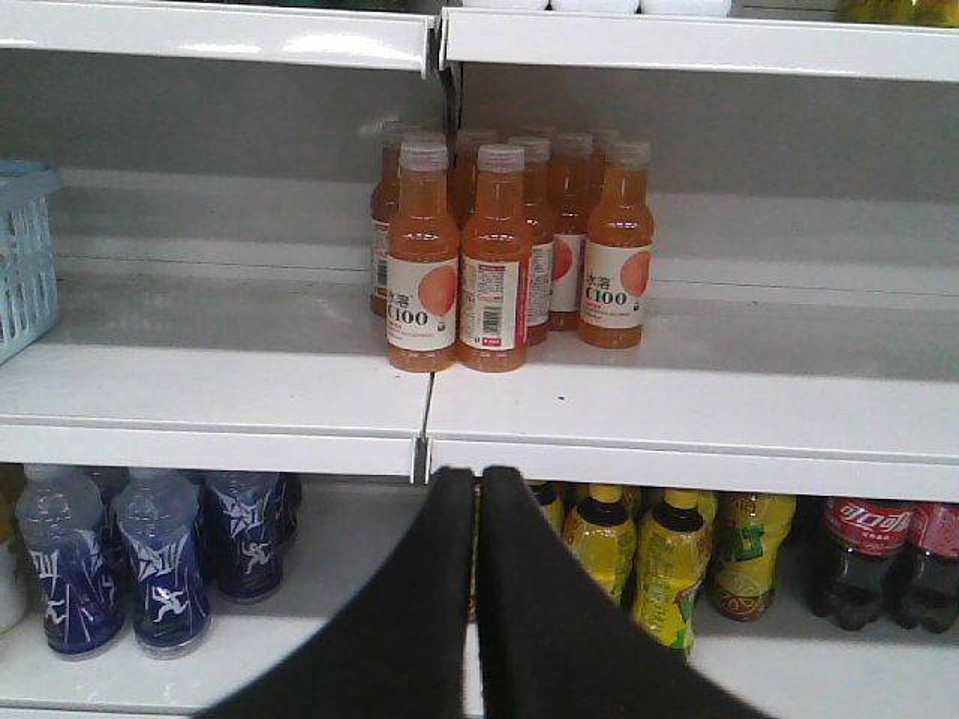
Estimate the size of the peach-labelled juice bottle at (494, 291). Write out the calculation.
Actual size ≈ 19.7 cm
Endpoints: (489, 371), (504, 145)
Size in the image = √((504 − 489)² + (371 − 145)²) = 226 px
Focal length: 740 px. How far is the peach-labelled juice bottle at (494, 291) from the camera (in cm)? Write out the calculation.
Depth = focal length × actual size / size in the image = 740 × 19.7 / 226 = 64.5 cm
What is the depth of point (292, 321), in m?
0.763
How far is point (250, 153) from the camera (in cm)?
82.8
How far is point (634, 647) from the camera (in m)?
0.070
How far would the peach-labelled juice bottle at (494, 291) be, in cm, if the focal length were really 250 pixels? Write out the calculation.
Depth = focal length × actual size / size in the image = 250 × 19.7 / 226 = 21.8 cm
